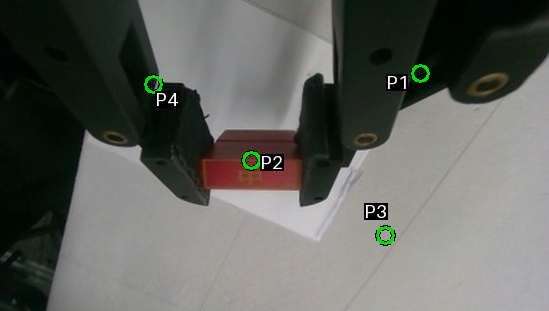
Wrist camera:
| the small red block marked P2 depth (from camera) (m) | 0.097 |
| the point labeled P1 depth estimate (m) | 0.071 |
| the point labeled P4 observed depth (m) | 0.083 |
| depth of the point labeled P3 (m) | 0.175 |
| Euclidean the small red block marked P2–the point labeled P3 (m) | 0.120 |
